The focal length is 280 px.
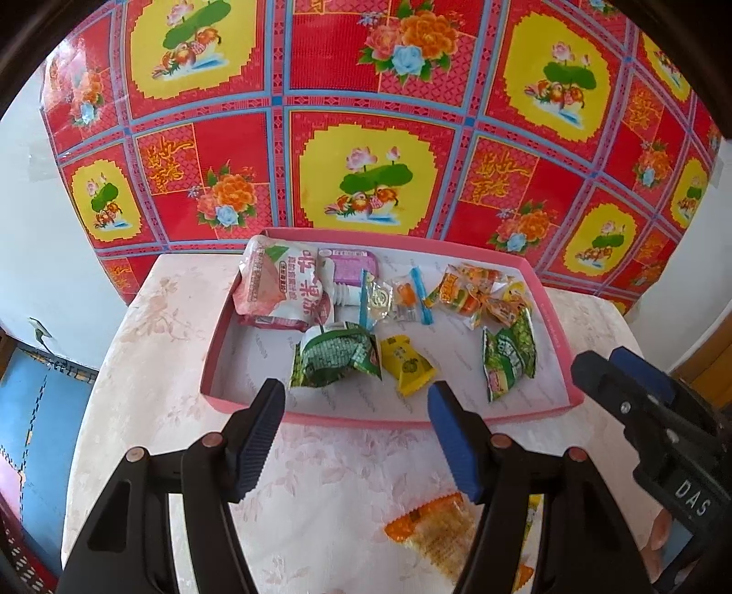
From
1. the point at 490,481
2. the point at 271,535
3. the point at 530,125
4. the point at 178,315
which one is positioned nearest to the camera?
the point at 490,481

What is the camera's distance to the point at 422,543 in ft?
0.371

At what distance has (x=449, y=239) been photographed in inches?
10.35

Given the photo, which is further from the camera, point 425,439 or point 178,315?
point 178,315

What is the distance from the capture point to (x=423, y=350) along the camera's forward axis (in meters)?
0.217

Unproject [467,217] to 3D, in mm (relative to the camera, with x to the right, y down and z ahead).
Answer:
(108, -90, 241)

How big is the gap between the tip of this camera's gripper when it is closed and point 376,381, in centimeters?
7.1

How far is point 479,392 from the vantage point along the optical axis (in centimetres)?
19.7

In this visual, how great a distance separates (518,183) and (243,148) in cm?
24.2

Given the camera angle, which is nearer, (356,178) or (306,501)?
(306,501)

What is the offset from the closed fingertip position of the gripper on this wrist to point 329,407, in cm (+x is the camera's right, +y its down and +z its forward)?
(-1.7, 3.0, 5.2)

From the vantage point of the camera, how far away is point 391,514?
0.457ft

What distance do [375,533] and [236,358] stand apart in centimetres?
15.7

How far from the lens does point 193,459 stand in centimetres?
6.1

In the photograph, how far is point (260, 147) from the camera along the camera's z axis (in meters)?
0.190

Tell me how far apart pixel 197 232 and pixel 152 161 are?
3.70 inches

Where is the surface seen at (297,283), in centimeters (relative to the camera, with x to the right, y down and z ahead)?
(-4.3, -2.1, 20.8)

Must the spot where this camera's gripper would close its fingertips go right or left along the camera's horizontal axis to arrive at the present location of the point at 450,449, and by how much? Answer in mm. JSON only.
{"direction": "right", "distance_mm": 33}

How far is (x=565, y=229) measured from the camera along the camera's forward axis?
23.3cm

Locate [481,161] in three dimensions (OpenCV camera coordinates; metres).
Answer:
(0.107, -0.127, 0.194)

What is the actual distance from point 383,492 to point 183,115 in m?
0.317

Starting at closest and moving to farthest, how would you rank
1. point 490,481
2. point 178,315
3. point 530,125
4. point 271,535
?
1. point 490,481
2. point 271,535
3. point 530,125
4. point 178,315

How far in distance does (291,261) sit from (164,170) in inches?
6.18

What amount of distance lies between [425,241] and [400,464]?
20.1cm

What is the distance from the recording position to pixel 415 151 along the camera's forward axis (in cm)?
19.4

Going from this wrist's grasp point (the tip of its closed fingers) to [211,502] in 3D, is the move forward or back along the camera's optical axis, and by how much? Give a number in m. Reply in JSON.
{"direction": "back", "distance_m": 0.082}

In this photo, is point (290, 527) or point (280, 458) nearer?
point (290, 527)
